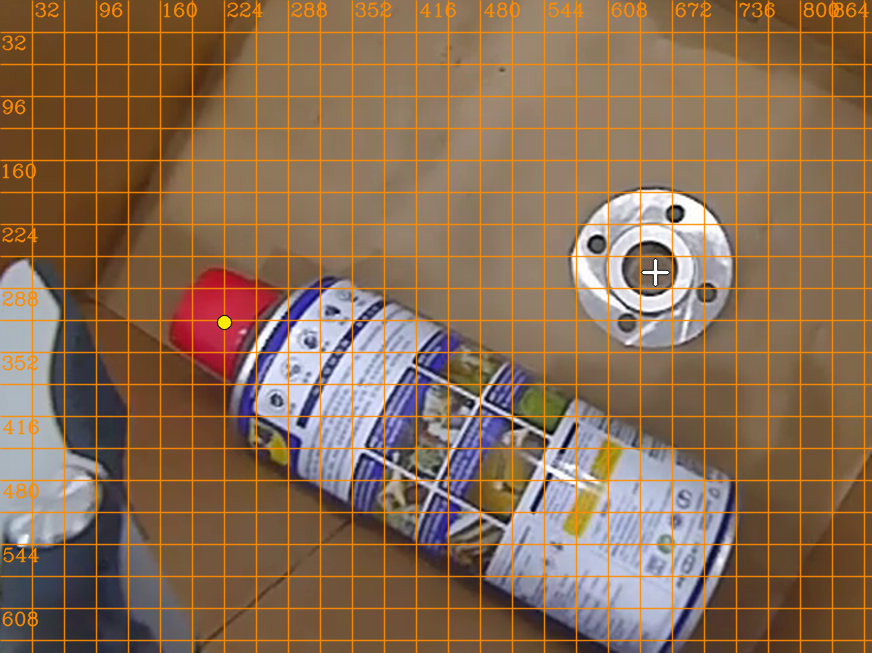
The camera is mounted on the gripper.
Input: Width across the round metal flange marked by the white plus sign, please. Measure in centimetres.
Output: I'd estimate 6 cm.
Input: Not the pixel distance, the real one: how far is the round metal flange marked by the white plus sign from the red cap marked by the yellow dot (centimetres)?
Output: approx 15 cm
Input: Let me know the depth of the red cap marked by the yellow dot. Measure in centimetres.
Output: Close to 30 cm.
